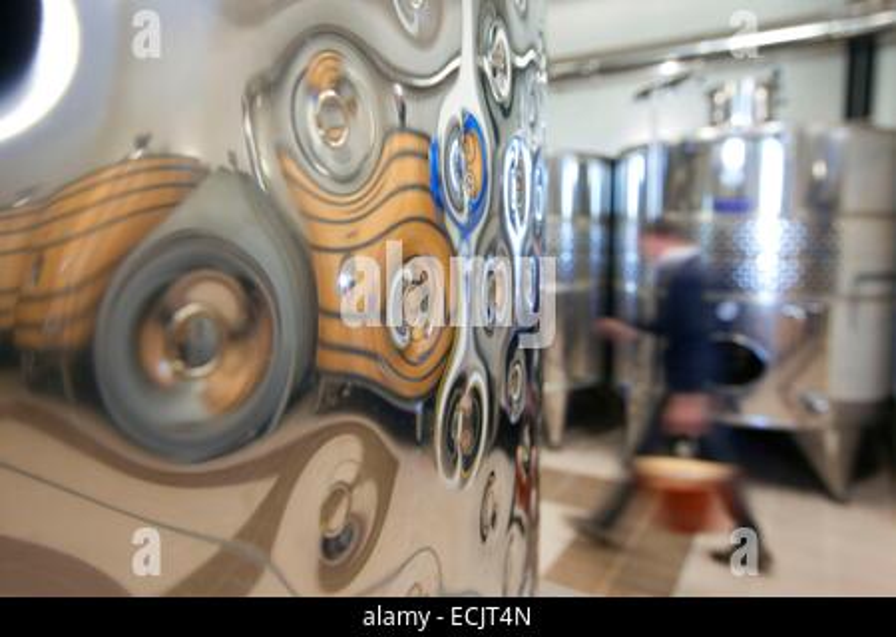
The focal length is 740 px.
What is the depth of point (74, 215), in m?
1.43
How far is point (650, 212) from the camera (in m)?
4.41
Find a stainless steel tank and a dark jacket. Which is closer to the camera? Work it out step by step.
Stainless steel tank: at (576, 279), depth ≈ 501.2 cm
Dark jacket: at (683, 325), depth ≈ 345.7 cm
Compare the depths: 345.7 < 501.2
Answer: dark jacket
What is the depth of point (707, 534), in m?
3.65
